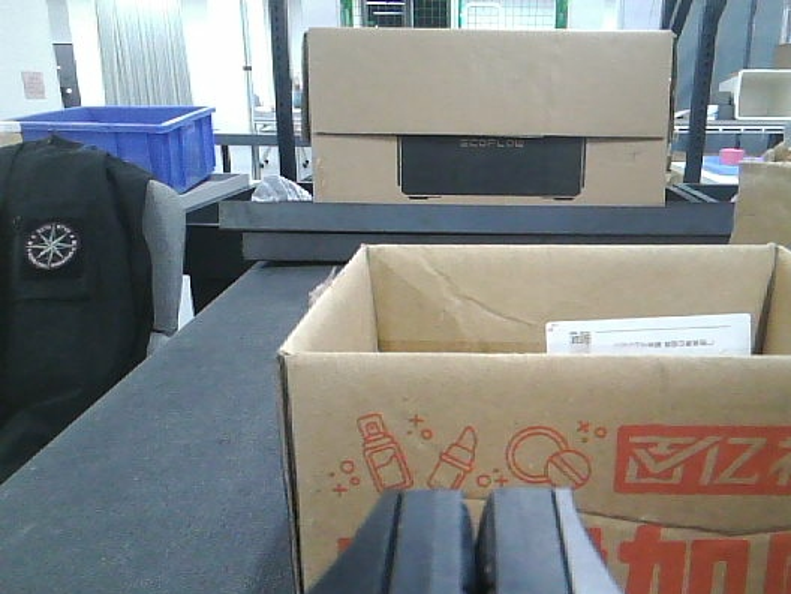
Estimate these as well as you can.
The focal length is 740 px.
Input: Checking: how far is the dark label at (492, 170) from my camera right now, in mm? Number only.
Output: 1027
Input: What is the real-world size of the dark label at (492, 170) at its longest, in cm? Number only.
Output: 26.0
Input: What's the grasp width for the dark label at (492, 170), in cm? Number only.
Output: 7.7
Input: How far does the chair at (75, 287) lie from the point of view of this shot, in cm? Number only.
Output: 98.4
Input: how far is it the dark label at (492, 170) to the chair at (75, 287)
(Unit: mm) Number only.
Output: 576
